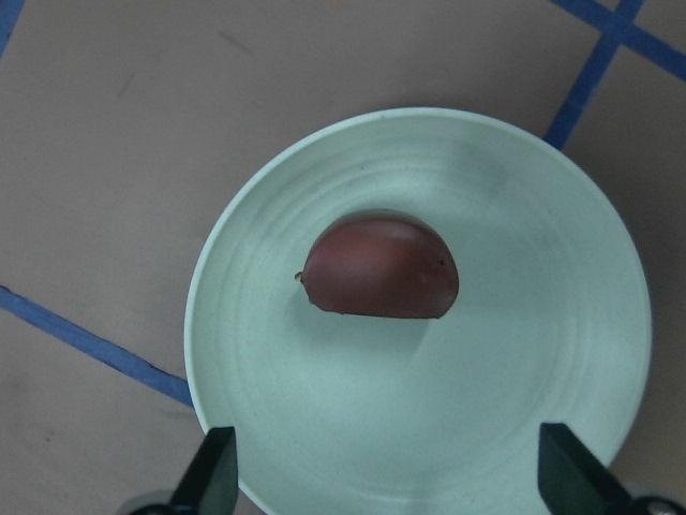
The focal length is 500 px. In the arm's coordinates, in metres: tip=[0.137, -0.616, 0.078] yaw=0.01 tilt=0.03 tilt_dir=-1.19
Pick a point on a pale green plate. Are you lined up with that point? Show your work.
Pale green plate: at (360, 415)
Spot straight below the gripper: (370, 360)
Error right in the picture ≈ -0.005 m
Error up in the picture ≈ -0.027 m
Picture right, in the arm's axes = (cos(yaw), sin(yaw)) = (cos(0.01), sin(0.01)) = (1.000, 0.010)
Picture up, in the arm's axes = (-sin(yaw), cos(yaw)) = (-0.010, 1.000)
Move = error right * picture right + error up * picture up = -0.005 * (1.000, 0.010) + (-0.027) * (-0.010, 1.000) = (-0.005, -0.027) m
Target = tip + move = (0.137, -0.616) + (-0.005, -0.027) = (0.132, -0.643) m
Length of the move = sqrt((-0.005)^2 + (-0.027)^2) = 0.027 m
Lined up (within 0.02 m)? 0.027 >= 0.02, so no
